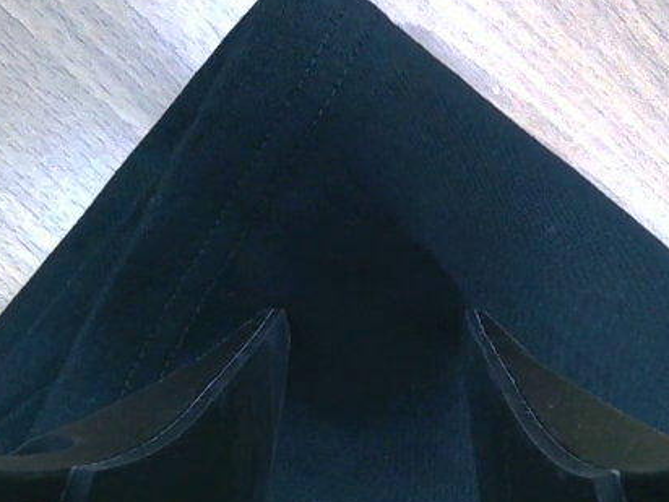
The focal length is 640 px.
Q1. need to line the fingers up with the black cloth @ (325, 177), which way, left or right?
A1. Left

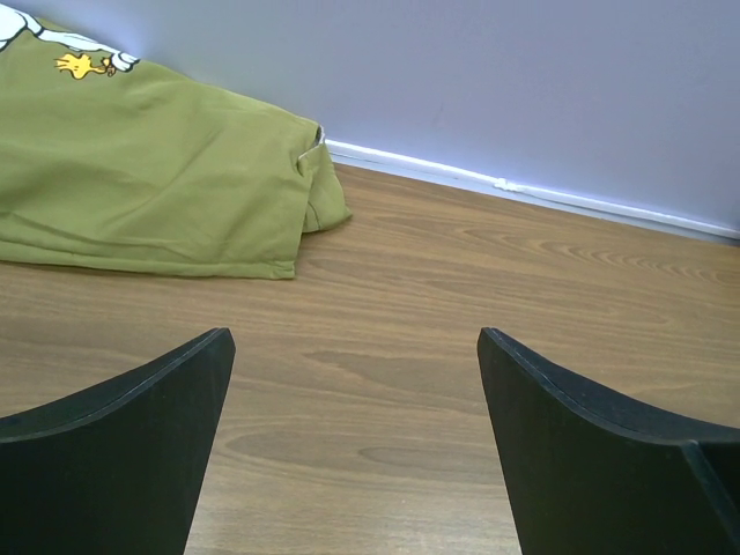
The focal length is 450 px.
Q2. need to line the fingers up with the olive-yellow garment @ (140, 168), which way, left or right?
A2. Left

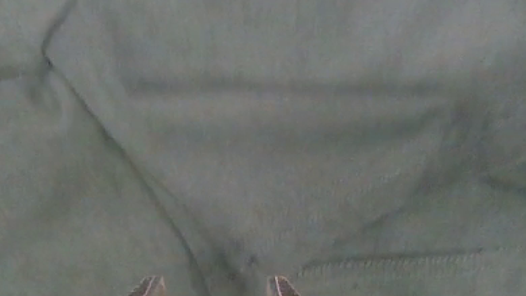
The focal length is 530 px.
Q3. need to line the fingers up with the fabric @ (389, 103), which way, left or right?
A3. Right

